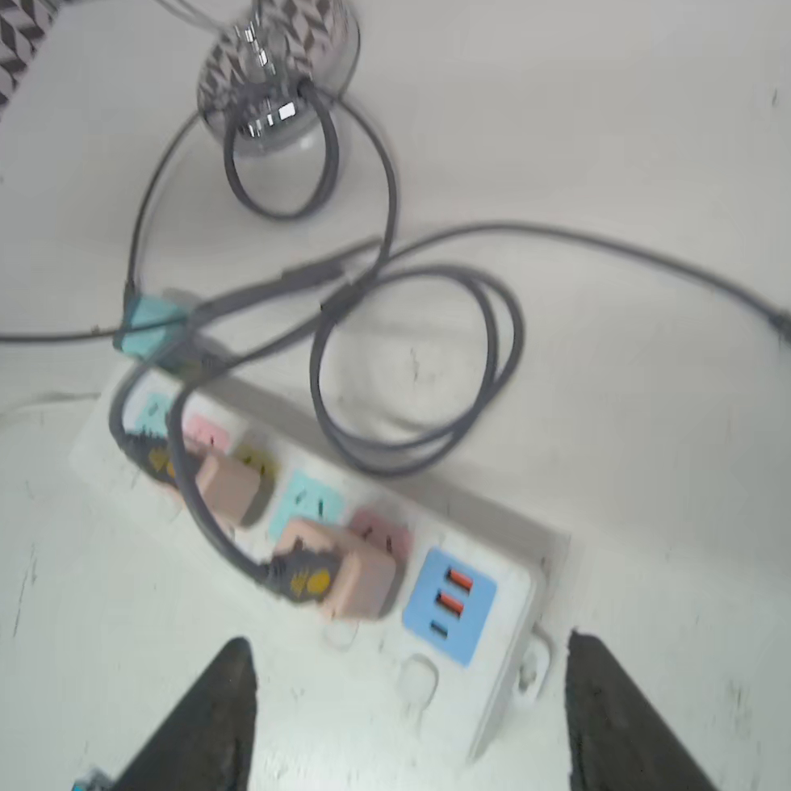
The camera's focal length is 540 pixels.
- From the camera's perspective, does the white power strip seen at (450, 675) sit right or left of the hand?
- Right.
- The white power strip seen at (450, 675) needs to end up where the plug seen at (365, 581) is; how far left/right, up/down and forward/back should it go by the camera's axes? Use centimetres. A rough figure will do.
- 3 cm to the left, then 3 cm up, then 0 cm forward.
